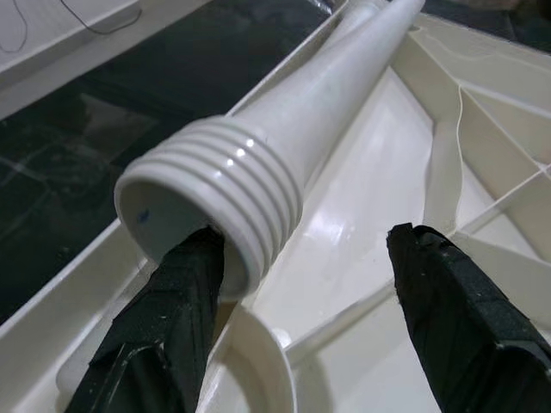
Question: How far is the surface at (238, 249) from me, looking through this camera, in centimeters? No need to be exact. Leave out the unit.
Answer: 9

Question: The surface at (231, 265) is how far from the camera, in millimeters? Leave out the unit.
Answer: 95

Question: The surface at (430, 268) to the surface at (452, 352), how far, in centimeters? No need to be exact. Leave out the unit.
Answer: 2

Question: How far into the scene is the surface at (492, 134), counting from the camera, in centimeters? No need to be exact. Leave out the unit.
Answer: 22

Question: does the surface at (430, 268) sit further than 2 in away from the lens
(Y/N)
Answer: Y

